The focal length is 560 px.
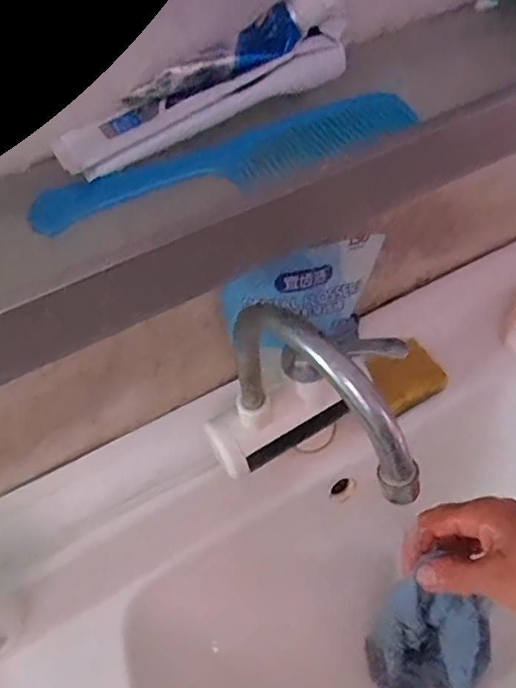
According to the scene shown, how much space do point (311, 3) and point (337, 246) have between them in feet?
0.641

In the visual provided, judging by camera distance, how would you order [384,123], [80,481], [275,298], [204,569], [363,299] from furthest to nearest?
[80,481] → [363,299] → [204,569] → [275,298] → [384,123]

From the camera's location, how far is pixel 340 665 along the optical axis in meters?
0.534

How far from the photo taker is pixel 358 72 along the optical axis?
1.223 ft

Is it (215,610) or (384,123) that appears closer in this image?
(384,123)

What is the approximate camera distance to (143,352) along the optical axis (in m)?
0.492

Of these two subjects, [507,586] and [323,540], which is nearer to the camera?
[507,586]

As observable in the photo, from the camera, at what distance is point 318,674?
1.729ft

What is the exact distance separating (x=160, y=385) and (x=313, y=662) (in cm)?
29.7

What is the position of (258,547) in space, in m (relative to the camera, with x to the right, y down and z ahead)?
(0.001, 0.196, 0.544)

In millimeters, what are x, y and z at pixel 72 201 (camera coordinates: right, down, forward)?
(-96, -74, 294)

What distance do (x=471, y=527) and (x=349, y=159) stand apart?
0.246m

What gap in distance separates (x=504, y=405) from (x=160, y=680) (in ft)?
1.407

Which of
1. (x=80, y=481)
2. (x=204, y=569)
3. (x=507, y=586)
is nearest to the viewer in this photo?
(x=507, y=586)

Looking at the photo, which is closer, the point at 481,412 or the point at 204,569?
the point at 204,569

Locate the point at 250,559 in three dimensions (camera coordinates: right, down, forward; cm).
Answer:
(-0.7, 20.6, 53.9)

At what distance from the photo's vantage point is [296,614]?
54.1cm

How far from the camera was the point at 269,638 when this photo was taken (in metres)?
0.524

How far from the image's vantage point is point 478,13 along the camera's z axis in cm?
37.3

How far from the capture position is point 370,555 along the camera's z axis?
0.568 meters

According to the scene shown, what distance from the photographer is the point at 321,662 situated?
532 mm

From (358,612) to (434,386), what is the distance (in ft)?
0.768
